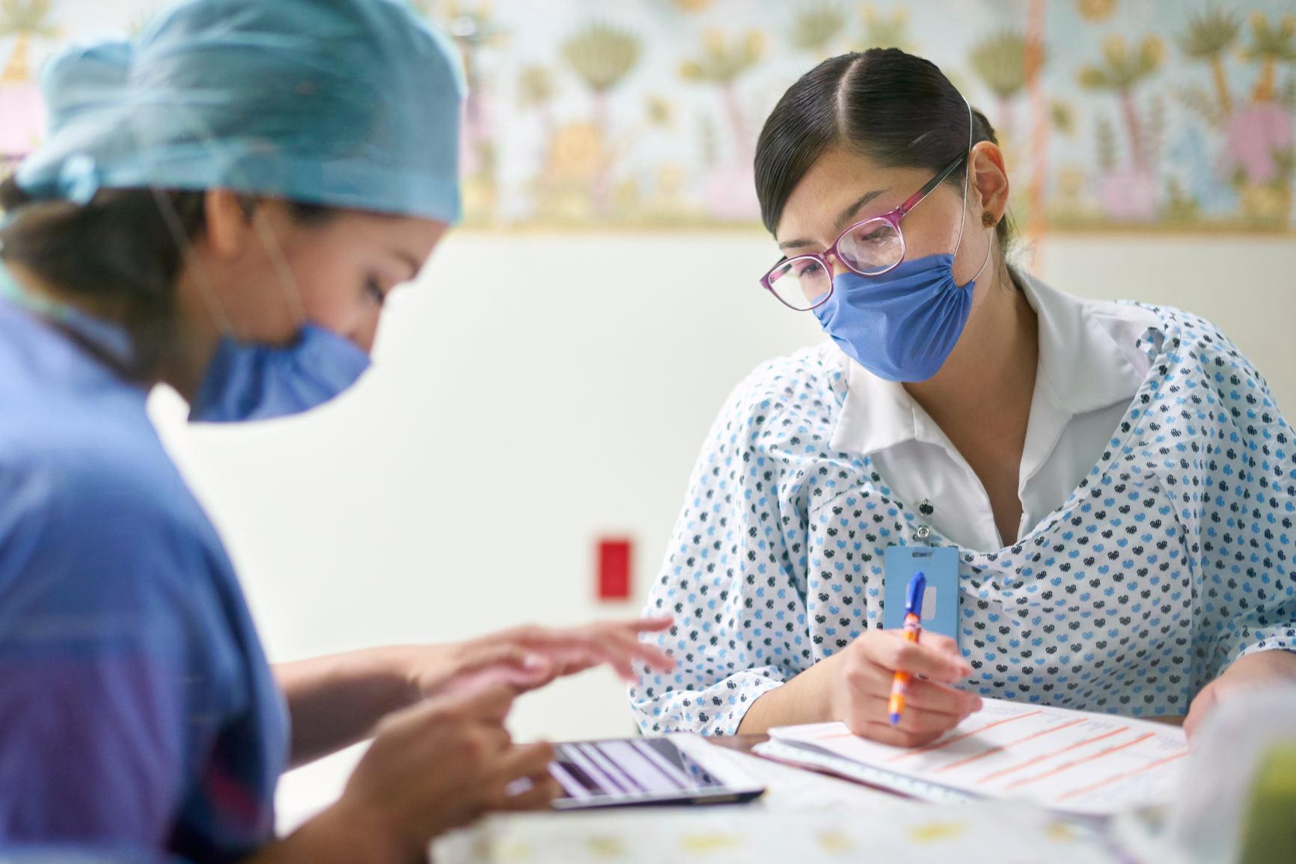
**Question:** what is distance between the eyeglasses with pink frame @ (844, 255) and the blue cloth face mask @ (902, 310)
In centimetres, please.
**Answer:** 5.6

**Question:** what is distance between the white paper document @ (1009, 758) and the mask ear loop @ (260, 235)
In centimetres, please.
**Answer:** 48.0

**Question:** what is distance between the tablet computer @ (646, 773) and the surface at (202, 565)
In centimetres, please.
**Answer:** 27.2

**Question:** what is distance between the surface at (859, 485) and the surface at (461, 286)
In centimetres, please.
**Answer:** 57.1

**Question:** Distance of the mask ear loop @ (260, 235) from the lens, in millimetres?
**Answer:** 664

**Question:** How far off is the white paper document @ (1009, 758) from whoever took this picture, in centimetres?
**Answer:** 80.2

